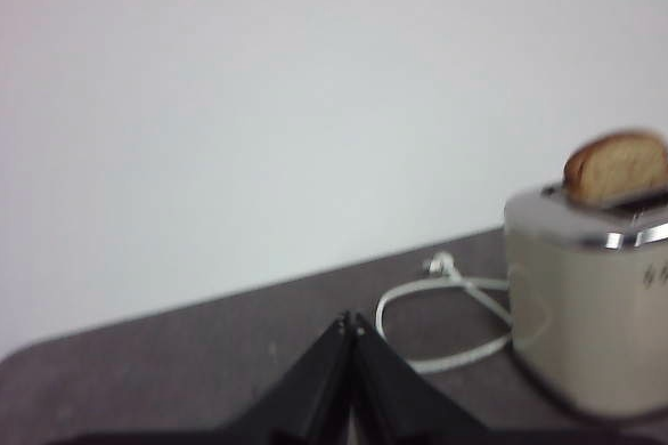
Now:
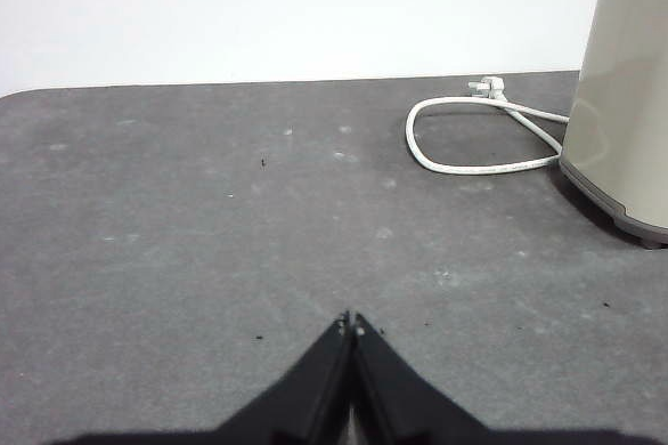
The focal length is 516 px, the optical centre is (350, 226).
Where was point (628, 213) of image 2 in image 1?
[580, 402]
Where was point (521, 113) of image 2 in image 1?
[474, 288]
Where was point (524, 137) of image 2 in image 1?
[481, 312]
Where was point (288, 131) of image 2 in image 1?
[272, 349]
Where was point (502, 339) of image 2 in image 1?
out of view
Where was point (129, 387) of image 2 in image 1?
out of view
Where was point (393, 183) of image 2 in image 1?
hidden
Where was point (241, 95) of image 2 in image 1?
[223, 312]
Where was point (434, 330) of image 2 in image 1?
out of view
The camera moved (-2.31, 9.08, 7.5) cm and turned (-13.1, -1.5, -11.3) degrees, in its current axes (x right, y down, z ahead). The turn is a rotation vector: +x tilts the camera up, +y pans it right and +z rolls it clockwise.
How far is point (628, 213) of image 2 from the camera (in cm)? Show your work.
Match in image 1: (580, 402)
Lens distortion: small
With the camera's turn undone = (580, 402) rotated by (13.1, 1.5, 11.3) degrees = (556, 320)
Disparity in y = 320 - 213 = 107 px
Pixels from centre = 320 - 226 = 94 px
Depth = (focal length × move down - pixels from centre × move ahead) / disparity = (516 × 9.08 - 94 × 7.5) / 107 = (4685.28 - 705) / 107 = 3980.28 / 107 = 37.2 cm
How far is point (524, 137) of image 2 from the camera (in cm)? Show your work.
Match in image 1: (481, 312)
Lens distortion: small
With the camera's turn undone = (481, 312) rotated by (13.1, 1.5, 11.3) degrees = (485, 219)
Disparity in y = 219 - 137 = 82 px
Pixels from centre = 219 - 226 = -7 px
Depth = (focal length × move down - pixels from centre × move ahead) / disparity = (516 × 9.08 - (-7) × 7.5) / 82 = (4685.28 - (-52.5)) / 82 = 4737.78 / 82 = 57.8 cm
